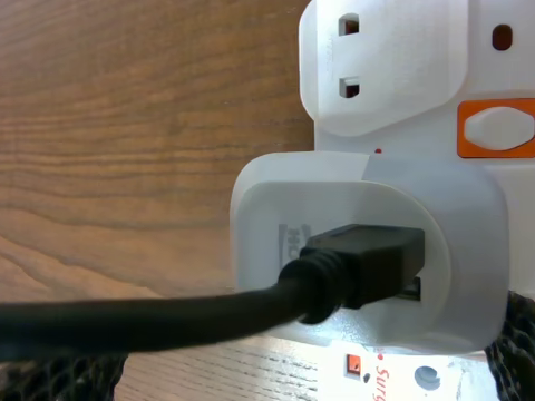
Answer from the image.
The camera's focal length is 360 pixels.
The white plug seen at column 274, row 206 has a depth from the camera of 0.090 m.
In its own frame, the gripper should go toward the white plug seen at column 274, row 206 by 0.002 m left and 0.032 m up.
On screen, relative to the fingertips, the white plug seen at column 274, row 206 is higher.
